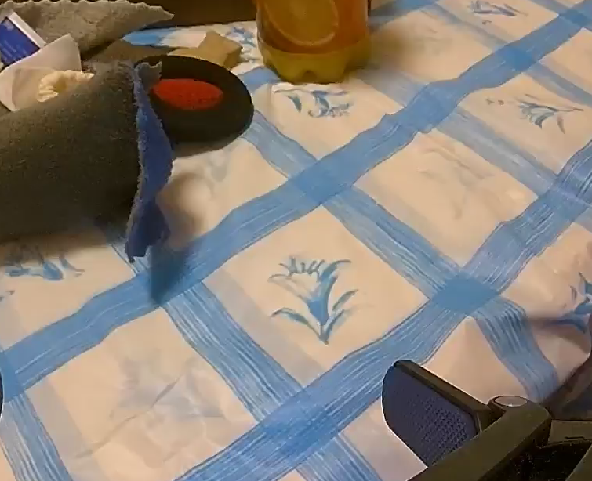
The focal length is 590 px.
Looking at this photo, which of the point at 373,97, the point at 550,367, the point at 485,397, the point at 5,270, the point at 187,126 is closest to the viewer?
the point at 485,397

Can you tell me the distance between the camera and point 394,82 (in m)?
0.423

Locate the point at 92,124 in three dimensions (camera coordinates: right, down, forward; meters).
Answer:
(-0.104, -0.060, 0.287)

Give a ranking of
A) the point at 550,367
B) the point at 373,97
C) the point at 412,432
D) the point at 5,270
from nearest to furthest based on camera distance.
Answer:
the point at 412,432
the point at 550,367
the point at 5,270
the point at 373,97

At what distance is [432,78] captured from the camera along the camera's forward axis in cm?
42.4

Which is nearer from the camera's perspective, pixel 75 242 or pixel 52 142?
pixel 52 142

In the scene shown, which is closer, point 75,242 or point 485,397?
point 485,397

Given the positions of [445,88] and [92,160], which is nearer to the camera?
[92,160]

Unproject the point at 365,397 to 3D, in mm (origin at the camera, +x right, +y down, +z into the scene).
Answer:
(34, 74, 270)

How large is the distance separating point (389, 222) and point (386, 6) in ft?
0.830

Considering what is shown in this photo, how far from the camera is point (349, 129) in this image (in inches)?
15.47

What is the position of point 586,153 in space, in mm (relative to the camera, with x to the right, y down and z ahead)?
(200, -57, 363)

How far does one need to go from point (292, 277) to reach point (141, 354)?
9.0 cm

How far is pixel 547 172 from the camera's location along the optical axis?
1.165 ft

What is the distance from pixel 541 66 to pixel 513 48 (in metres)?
0.032

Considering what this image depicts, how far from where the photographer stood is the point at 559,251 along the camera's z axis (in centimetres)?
31.7

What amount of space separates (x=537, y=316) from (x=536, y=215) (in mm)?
73

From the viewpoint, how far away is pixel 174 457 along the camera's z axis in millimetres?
255

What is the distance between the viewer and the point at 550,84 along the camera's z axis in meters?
0.418

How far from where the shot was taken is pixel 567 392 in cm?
31.6

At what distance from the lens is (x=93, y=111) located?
0.285 meters

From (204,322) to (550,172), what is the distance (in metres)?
0.236

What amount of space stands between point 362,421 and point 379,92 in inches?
9.73
